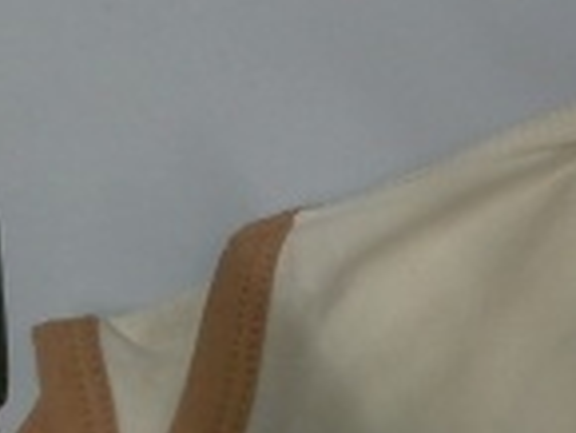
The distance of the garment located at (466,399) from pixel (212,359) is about 4.4 cm.
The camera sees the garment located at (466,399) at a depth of 14.7 cm.
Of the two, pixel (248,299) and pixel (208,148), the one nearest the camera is pixel (248,299).
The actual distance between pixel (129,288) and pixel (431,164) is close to 6.4 cm.
